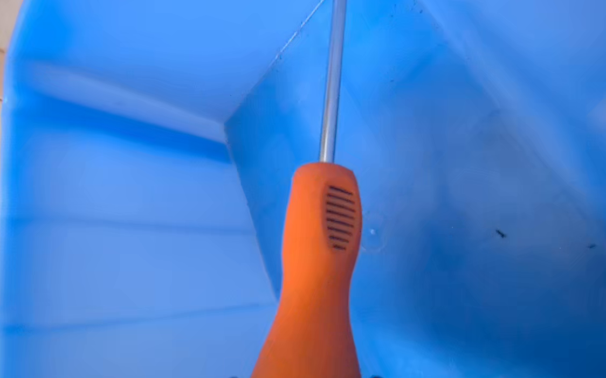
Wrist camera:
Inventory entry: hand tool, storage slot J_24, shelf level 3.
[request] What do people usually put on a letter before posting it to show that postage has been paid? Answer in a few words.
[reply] A postage stamp
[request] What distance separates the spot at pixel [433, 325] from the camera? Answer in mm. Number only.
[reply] 126
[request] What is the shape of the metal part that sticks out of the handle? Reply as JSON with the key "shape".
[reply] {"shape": "long thin rod"}
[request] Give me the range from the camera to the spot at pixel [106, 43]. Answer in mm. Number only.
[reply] 162
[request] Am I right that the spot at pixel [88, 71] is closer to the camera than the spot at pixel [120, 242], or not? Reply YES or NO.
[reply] NO.
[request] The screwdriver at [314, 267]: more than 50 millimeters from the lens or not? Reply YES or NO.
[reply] YES.
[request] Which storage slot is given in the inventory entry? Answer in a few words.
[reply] Slot J_24
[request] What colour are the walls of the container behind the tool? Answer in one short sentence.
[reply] The walls of the container are blue.
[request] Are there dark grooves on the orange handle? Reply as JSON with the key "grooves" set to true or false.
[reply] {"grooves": true}
